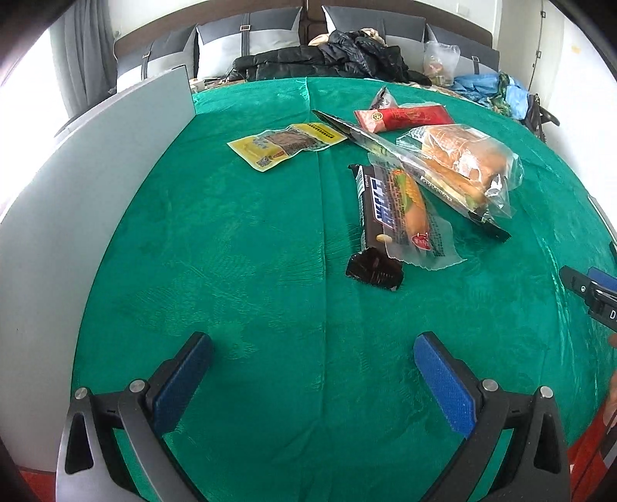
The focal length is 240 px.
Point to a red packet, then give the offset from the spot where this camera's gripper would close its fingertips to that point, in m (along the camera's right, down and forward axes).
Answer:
[405,117], offset (0.112, -0.211, 0.097)

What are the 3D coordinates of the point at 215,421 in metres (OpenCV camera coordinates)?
(-0.046, 0.074, 0.089)

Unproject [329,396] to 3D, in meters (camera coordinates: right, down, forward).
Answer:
(0.008, 0.060, 0.098)

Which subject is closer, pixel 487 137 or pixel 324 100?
pixel 487 137

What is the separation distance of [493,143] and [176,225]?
0.297 metres

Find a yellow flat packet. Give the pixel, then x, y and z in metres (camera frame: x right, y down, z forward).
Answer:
[287,145], at (-0.023, -0.116, 0.208)

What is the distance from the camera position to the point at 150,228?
16.1cm

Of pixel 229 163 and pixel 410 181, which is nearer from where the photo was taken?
pixel 410 181

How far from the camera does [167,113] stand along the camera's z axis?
0.224 metres

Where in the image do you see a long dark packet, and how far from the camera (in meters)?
[385, 151], 0.178 meters

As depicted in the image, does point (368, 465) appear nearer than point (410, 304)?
Yes

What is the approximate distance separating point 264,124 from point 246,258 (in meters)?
0.212

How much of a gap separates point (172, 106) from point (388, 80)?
894 mm

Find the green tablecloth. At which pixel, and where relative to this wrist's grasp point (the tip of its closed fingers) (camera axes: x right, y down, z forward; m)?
(231, 251), offset (-0.051, -0.043, 0.015)

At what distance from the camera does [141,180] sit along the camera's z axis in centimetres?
19.7

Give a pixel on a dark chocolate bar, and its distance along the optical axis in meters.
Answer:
(376, 220), 0.135 meters

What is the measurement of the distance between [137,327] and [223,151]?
193 mm

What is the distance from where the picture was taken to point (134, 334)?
0.365ft

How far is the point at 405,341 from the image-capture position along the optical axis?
11.1 cm

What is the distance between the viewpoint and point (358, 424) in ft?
0.292

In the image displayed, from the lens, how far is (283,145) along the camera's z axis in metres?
0.207

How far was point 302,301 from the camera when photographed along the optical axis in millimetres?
125

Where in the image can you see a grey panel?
[96,173]
